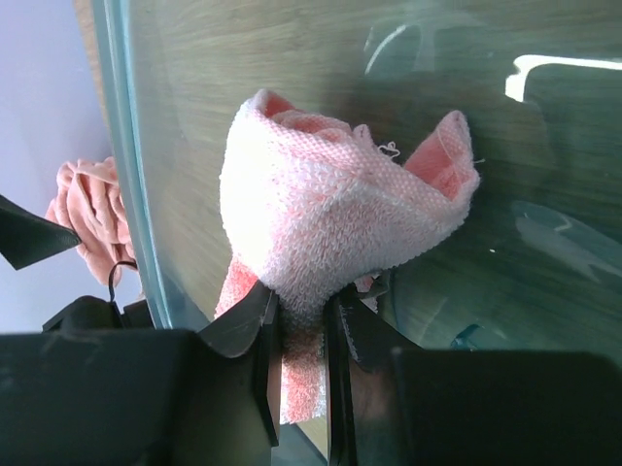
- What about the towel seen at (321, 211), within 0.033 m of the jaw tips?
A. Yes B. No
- B
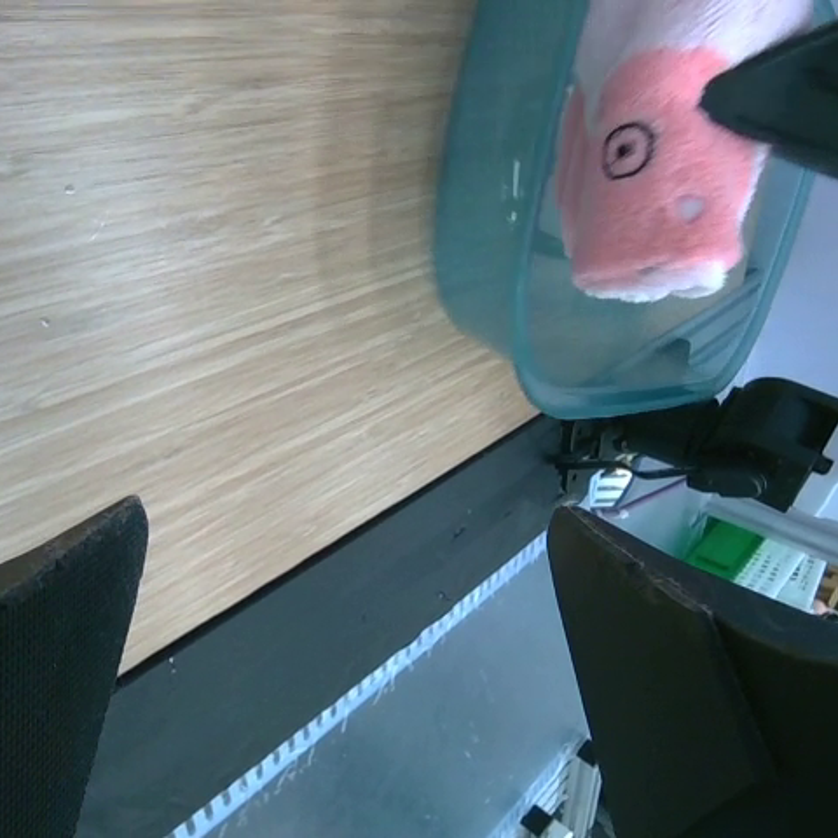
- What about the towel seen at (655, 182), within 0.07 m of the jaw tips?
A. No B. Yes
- A
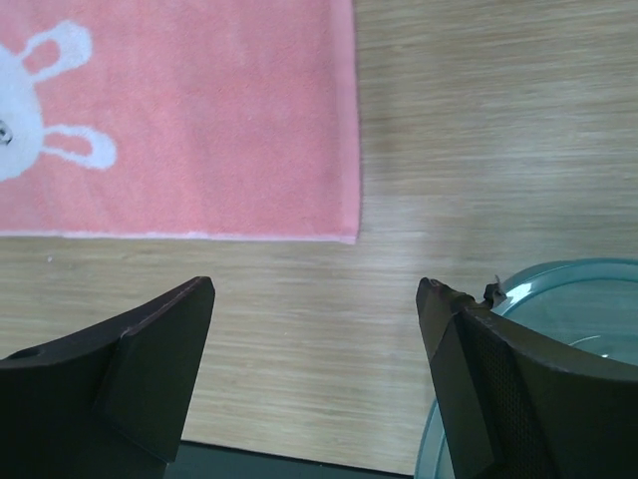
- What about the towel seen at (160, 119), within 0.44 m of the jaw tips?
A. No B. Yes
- B
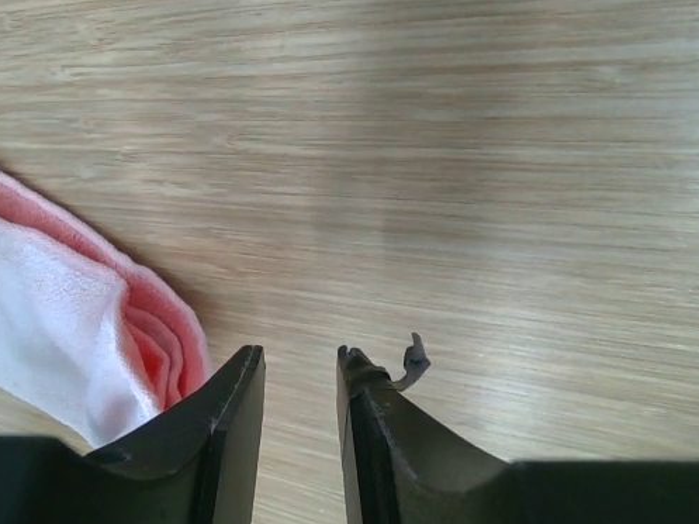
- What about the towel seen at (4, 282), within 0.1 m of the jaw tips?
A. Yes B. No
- B
